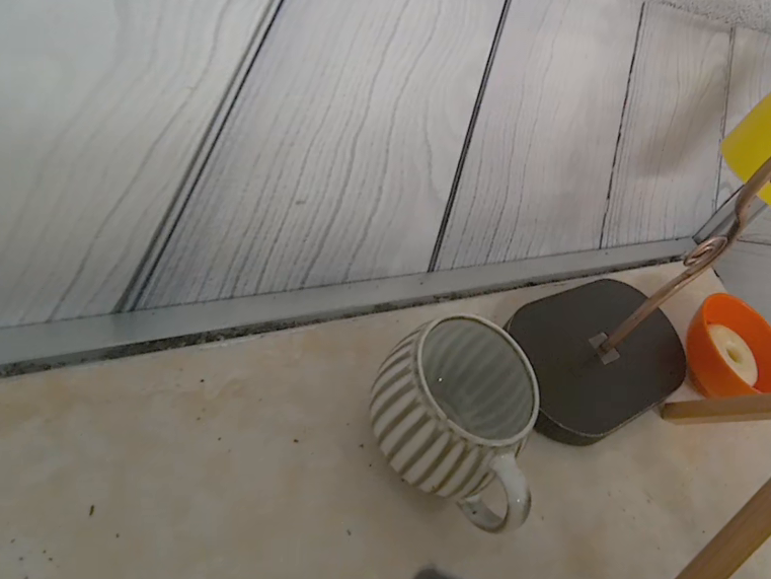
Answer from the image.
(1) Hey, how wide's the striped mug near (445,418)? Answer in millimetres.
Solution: 98 millimetres
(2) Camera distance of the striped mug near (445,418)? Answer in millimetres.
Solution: 381 millimetres
